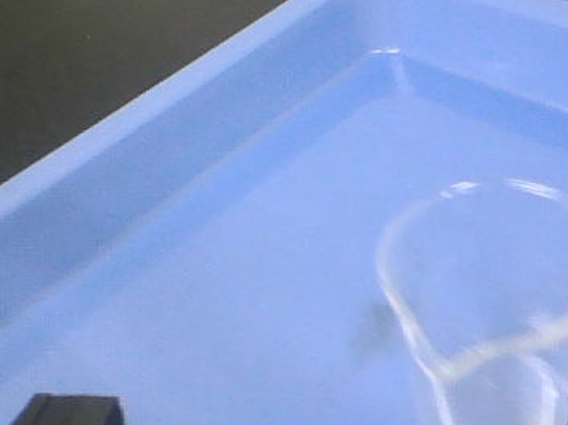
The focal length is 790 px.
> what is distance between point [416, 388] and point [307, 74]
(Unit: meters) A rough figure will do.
Around 0.14 meters.
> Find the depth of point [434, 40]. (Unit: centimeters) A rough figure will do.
It's about 31 centimeters away.
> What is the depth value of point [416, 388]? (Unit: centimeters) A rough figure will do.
About 22 centimeters from the camera.
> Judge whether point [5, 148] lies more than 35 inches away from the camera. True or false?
false
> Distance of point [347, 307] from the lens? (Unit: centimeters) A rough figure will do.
25 centimeters, roughly.
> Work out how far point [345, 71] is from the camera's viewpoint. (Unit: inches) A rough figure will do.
The camera is 13 inches from point [345, 71].
